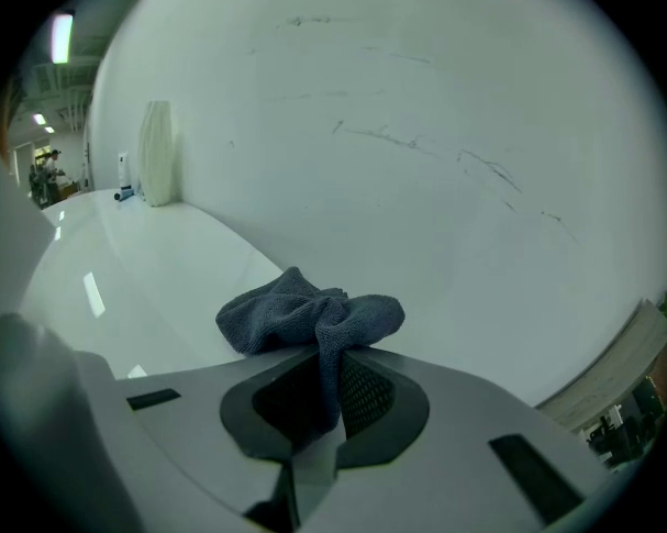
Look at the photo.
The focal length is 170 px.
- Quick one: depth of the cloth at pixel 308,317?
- 10 centimeters
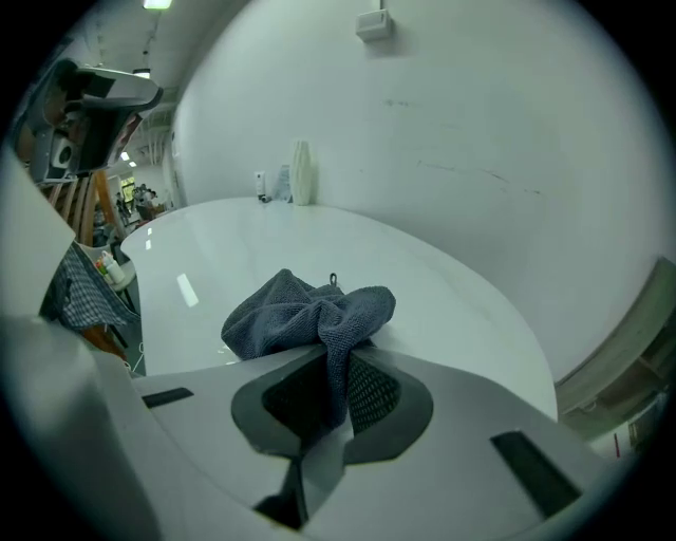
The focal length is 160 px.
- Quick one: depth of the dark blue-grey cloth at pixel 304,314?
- 10 centimeters
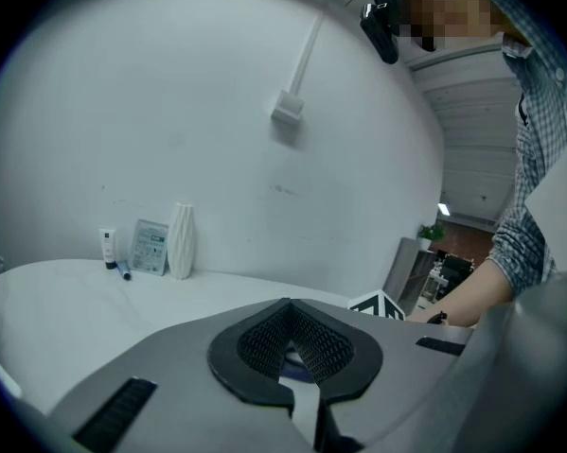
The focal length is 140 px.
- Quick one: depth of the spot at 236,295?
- 37 centimeters
